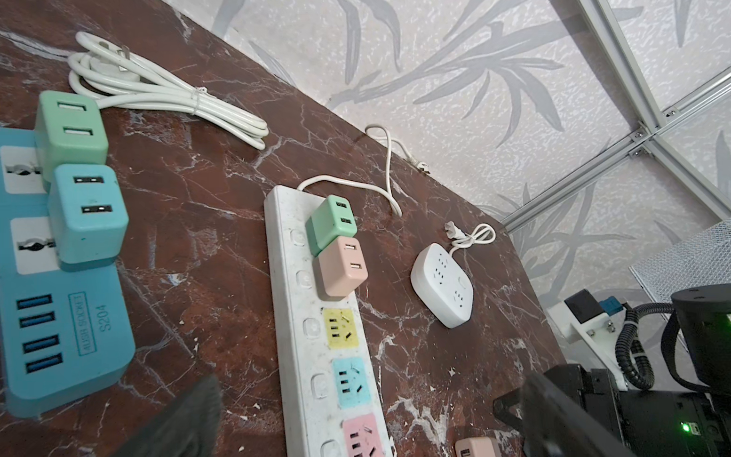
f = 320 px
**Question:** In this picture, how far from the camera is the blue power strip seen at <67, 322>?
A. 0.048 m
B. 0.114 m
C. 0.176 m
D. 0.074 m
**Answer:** C

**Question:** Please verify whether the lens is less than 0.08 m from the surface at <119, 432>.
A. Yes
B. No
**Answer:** B

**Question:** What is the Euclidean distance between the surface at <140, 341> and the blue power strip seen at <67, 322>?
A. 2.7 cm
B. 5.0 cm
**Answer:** B

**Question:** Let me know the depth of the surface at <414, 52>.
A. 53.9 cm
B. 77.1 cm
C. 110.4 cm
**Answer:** A

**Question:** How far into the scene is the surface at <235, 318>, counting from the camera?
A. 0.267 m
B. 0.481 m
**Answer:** A

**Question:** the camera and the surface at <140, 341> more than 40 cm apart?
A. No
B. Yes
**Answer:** A

